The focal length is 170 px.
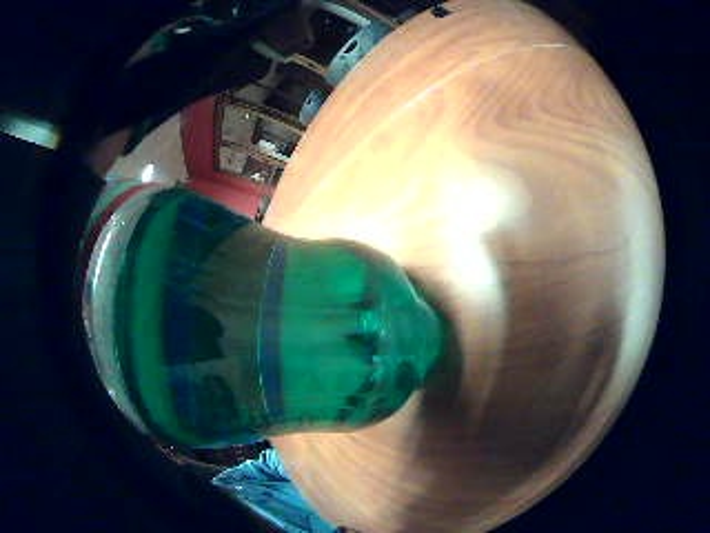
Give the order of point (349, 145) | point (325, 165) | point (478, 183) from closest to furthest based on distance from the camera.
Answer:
point (478, 183) < point (349, 145) < point (325, 165)

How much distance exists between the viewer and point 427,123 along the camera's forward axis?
76mm

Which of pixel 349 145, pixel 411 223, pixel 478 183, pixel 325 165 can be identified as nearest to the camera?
pixel 478 183

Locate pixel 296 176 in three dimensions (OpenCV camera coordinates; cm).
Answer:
(-16.8, -21.0, 39.5)

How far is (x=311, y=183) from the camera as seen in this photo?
244 millimetres

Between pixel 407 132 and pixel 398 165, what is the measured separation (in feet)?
0.089

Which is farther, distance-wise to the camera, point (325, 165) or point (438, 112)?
point (325, 165)

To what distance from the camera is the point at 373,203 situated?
10.1 cm

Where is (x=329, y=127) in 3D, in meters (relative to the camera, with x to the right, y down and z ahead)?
(-0.059, -0.247, 0.267)

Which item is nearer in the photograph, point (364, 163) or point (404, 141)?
point (404, 141)

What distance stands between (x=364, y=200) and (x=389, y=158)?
0.107ft

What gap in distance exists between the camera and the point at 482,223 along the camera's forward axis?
0.160 ft

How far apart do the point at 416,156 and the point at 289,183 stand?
1.572ft

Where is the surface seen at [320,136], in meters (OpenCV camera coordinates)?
(-0.085, -0.257, 0.303)

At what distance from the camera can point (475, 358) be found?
4.1 cm

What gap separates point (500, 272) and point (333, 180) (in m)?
0.168

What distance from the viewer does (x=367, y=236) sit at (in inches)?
3.93

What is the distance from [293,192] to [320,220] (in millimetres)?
236

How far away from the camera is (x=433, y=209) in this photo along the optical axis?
6.6 cm

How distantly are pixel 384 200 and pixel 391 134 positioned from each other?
0.187 feet

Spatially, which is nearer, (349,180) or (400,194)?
(400,194)

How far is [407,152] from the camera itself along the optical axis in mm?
86

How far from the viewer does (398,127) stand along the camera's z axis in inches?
3.83
